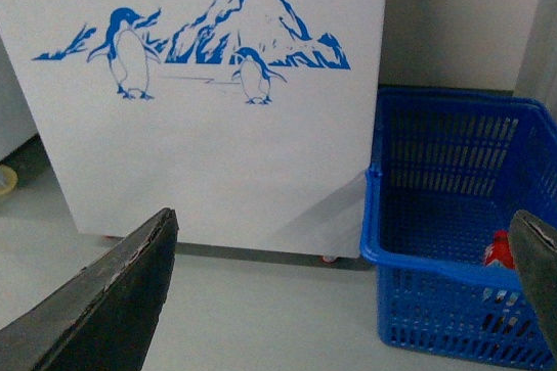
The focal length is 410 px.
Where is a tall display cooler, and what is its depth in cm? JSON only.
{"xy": [190, 27], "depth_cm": 51.0}
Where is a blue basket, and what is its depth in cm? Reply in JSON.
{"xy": [462, 158], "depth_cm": 85.5}
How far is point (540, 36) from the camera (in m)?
0.865
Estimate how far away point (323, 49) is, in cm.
51.2
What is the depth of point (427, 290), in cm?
53.7
